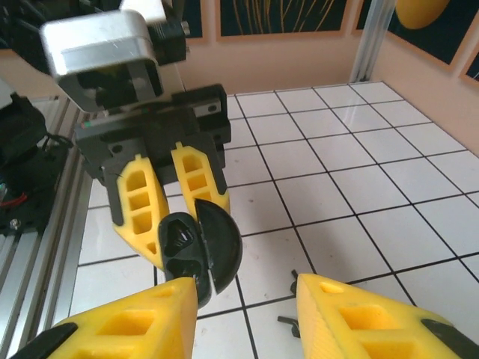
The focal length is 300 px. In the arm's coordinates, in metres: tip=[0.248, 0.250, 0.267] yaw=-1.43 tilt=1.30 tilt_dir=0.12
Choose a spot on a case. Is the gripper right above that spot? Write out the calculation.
Case: pixel (179, 243)
Spot straight below the gripper: below the image
Gap right in the image ≈ -0.030 m
Gap up in the image ≈ 0.043 m
Image right, in the arm's axes = (cos(yaw), sin(yaw)) = (cos(-1.43), sin(-1.43)) = (0.140, -0.990)
Image up, in the arm's axes = (-sin(yaw), cos(yaw)) = (0.990, 0.140)
Move = gap right × image right + gap up × image up = -0.030 × (0.140, -0.990) + 0.043 × (0.990, 0.140) = (0.038, 0.036) m
New position = tip + move = (0.248, 0.250) + (0.038, 0.036) = (0.286, 0.286) m
Distance to move = √(0.038² + 0.036²) = 0.052 m
Lined up (within 0.02 m)? 0.052 ≥ 0.02, so no
